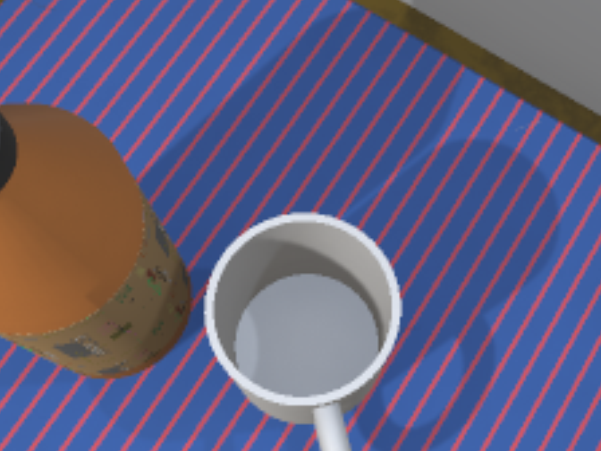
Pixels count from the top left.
Distance from camera: which is greater, the bottle at column 30, row 229 or the surface at column 422, row 81?
Answer:
the surface at column 422, row 81
Report the depth value at the mug at column 307, row 326.
Answer:
16.1 inches
between the surface at column 500, row 390 and the surface at column 114, row 318 which is further from camera
Answer:
the surface at column 500, row 390
Looking at this photo, what's the depth of the surface at column 342, row 342?
Answer:
16.0 inches
Let me check the distance from the surface at column 325, row 148 to the mug at column 307, row 326.
Answer:
3.4 inches
Give me the depth of the surface at column 325, row 148.
Answer:
17.2 inches
